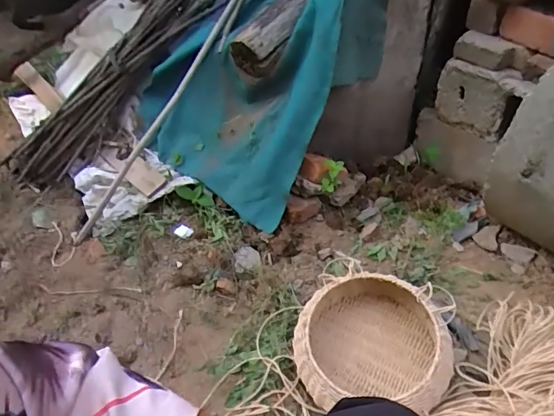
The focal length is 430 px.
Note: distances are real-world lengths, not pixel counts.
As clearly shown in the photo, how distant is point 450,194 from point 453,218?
0.471 ft

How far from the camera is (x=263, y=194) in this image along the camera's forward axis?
1.29m

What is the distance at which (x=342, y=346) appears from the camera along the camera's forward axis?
0.99 m

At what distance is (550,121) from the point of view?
3.187 feet

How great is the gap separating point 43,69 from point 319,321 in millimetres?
2198

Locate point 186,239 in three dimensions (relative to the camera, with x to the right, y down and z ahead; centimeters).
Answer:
(-26.8, 9.3, 128.0)

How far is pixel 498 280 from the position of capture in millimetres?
1129

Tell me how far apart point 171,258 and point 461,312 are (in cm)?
77.2

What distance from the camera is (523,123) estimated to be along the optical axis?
3.222ft

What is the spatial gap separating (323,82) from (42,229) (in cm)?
96.6

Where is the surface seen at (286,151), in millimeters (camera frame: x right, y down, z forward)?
(29, -164, 1262)

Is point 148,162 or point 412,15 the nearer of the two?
point 412,15

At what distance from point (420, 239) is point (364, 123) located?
397mm

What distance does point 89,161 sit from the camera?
1542 millimetres

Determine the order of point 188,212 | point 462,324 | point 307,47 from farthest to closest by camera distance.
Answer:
point 188,212, point 307,47, point 462,324

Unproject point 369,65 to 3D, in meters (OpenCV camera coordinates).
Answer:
(0.269, -0.416, 1.263)

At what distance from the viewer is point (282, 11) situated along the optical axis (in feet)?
3.95

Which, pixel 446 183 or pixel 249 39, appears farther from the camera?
pixel 446 183

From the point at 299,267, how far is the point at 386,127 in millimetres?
579

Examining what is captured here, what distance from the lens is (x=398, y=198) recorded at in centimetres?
136.0

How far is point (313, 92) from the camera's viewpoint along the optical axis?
118.8 cm

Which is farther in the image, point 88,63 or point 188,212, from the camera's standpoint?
point 88,63

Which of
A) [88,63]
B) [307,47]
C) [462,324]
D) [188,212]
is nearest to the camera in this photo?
[462,324]
